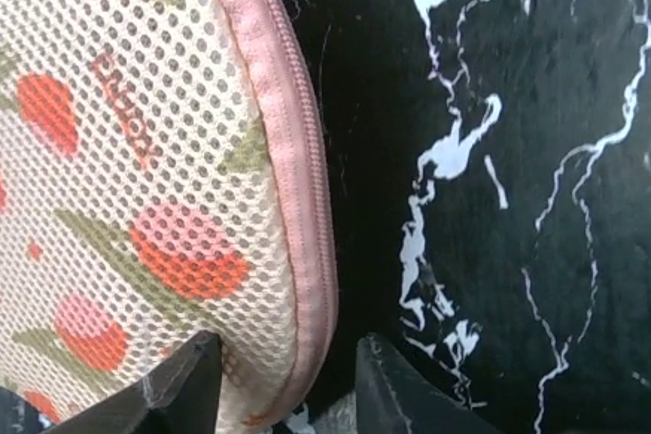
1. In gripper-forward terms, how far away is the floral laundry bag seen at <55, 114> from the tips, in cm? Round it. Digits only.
4
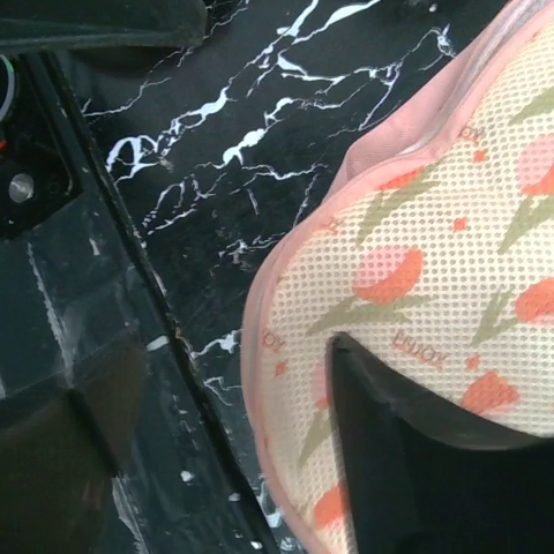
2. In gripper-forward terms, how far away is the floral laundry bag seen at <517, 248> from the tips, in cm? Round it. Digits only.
5
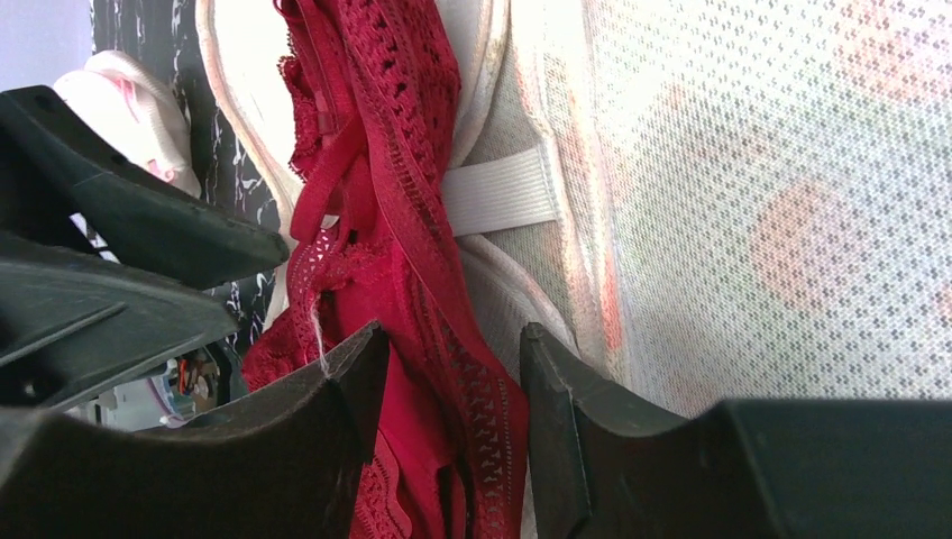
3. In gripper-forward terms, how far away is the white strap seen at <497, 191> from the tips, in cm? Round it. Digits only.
4
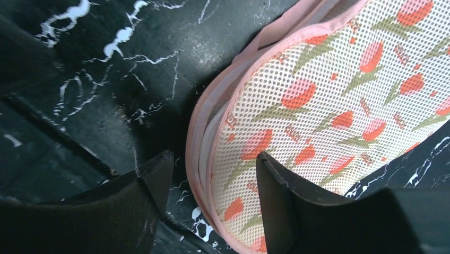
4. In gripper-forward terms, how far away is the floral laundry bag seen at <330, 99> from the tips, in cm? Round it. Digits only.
5
